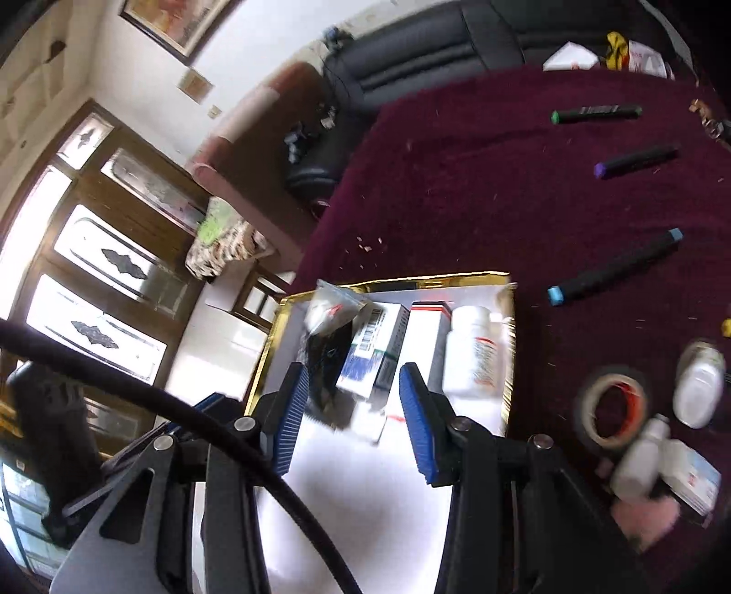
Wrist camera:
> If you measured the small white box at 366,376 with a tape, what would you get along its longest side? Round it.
Approx. 8 cm
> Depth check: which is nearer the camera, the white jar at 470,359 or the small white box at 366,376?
The white jar
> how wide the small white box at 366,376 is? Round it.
Approx. 4 cm
